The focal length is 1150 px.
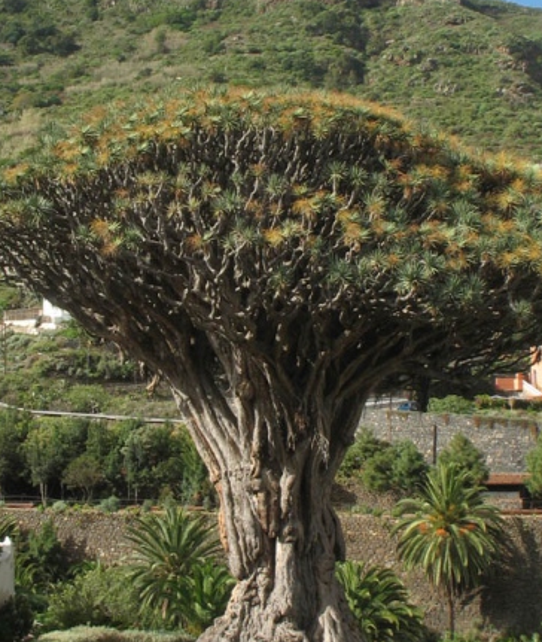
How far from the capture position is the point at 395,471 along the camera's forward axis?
93.6ft

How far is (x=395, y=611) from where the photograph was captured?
2002 centimetres

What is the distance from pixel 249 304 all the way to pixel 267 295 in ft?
0.79

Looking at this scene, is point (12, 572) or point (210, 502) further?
point (210, 502)

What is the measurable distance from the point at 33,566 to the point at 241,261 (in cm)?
1490

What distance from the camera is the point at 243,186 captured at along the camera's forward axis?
14.2m

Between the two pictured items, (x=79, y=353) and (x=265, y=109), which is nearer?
(x=265, y=109)

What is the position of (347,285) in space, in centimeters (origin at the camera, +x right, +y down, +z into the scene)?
(90, -42, 1350)

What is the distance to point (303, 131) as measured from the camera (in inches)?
566

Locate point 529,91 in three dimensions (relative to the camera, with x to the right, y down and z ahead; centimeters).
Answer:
(1559, -1384, 6931)

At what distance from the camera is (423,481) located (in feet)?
92.2

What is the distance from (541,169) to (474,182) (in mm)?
1820

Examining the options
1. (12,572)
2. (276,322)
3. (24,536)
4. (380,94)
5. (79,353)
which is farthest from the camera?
(380,94)

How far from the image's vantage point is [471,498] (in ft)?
77.9

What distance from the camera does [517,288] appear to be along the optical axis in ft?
47.2

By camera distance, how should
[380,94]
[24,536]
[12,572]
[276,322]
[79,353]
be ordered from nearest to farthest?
[276,322]
[12,572]
[24,536]
[79,353]
[380,94]

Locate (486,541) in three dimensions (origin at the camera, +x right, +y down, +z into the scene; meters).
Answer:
(4.32, 4.42, 23.12)

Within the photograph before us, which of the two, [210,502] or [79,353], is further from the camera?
[79,353]

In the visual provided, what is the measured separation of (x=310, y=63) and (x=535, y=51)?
1619 centimetres

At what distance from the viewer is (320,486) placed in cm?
1515

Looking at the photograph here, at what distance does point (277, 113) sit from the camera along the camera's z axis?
14.4 metres

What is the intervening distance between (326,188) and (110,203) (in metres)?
2.71

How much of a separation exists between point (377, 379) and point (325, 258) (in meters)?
2.25
